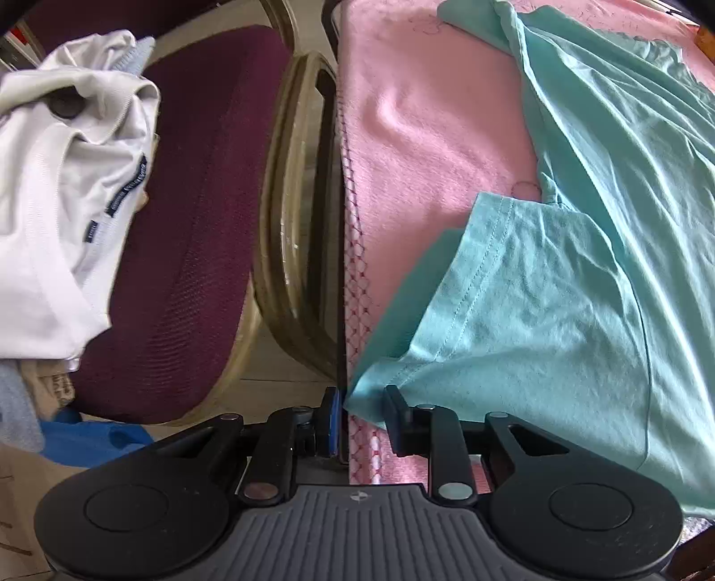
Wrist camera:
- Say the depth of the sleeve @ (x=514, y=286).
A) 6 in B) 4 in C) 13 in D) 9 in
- A
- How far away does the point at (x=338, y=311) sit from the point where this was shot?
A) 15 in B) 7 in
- B
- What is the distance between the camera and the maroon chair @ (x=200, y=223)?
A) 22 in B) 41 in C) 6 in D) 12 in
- C
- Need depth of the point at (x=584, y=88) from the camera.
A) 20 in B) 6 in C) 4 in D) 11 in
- B
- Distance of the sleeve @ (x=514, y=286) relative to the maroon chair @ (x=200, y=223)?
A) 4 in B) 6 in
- B
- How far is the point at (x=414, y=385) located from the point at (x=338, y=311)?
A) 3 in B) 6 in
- A
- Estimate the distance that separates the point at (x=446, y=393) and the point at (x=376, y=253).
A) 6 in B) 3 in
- B
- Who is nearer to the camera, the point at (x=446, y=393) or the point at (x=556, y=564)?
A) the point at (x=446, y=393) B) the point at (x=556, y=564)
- B
